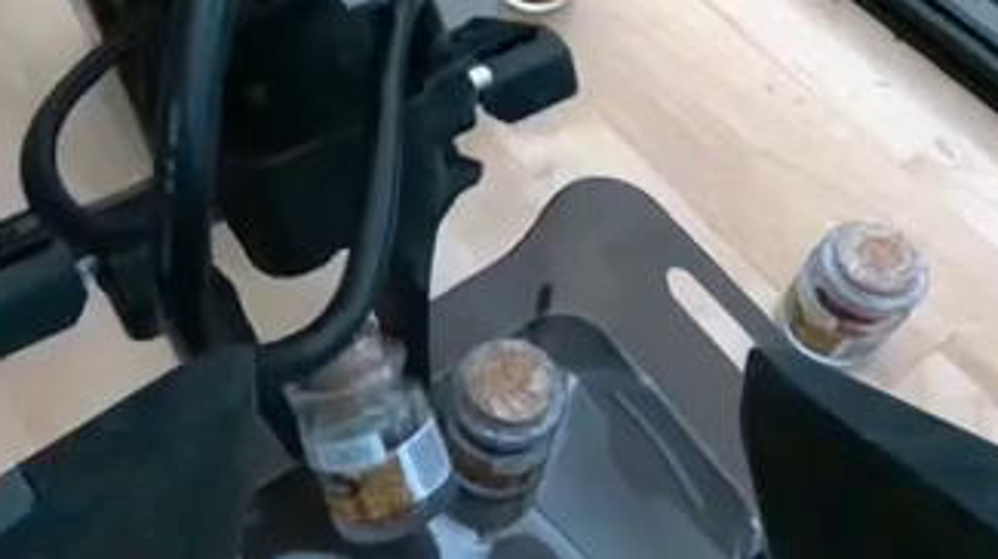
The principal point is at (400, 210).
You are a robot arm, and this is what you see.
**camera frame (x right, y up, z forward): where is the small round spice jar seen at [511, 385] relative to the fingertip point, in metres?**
(0.023, -0.038, 0.218)

